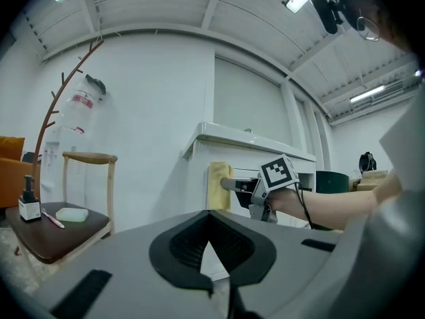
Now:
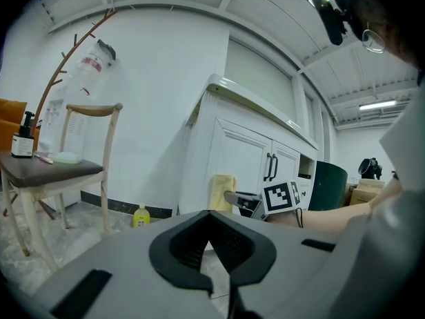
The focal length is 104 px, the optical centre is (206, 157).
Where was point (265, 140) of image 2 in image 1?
hidden
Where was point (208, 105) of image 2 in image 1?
[199, 155]
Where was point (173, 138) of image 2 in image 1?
[171, 171]
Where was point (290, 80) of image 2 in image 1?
[279, 88]
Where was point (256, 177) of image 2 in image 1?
hidden
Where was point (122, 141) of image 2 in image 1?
[122, 179]
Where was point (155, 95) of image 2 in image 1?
[148, 129]
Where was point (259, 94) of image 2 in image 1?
[250, 109]
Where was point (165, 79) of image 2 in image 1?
[157, 111]
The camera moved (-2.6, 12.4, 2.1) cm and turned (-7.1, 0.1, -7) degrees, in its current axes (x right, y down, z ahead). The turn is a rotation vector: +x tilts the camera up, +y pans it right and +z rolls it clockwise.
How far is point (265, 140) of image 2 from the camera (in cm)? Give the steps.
Same point in image 1: hidden, so can't triangulate
Estimated depth ≈ 41.5 cm
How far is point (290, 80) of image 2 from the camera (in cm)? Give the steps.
Same point in image 1: (279, 88)
Lens distortion: too large to triangulate
Estimated depth ≈ 156.5 cm
